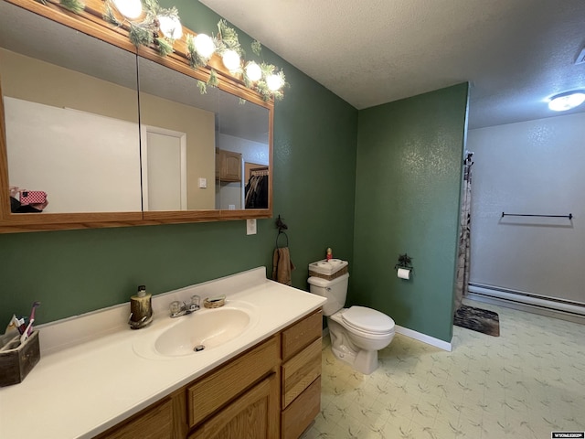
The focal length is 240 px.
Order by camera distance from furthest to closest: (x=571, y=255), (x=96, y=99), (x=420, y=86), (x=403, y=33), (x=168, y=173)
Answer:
(x=571, y=255), (x=420, y=86), (x=403, y=33), (x=168, y=173), (x=96, y=99)

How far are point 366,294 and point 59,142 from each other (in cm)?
273

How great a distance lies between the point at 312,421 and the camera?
1.40m

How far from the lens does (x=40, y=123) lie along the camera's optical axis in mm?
823

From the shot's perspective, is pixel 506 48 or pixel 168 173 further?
pixel 506 48

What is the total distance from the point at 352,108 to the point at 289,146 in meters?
1.18

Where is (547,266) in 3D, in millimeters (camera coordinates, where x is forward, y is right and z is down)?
(2912, 3163, 583)

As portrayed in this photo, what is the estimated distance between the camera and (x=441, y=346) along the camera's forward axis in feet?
7.34

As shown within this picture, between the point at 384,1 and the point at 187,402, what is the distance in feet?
6.48

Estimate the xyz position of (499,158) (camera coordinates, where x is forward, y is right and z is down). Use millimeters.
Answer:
(3180, 2799, -822)

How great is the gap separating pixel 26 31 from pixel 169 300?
1.15 m

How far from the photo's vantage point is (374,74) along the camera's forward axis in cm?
193

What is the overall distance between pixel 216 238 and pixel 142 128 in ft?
2.19

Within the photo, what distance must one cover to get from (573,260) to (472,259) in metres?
0.96

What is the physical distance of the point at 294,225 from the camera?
6.42 ft

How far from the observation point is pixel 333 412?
156 cm

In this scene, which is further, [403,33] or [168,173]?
[403,33]

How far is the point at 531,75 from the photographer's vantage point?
1880 millimetres

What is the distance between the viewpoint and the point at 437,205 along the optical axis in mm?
2203

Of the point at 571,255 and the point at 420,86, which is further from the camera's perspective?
the point at 571,255

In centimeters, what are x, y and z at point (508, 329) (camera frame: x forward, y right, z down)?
(256, 236, 120)

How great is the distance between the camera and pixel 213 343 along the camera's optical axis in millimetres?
1194

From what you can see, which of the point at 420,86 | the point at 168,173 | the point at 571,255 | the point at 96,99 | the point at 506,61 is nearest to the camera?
the point at 96,99
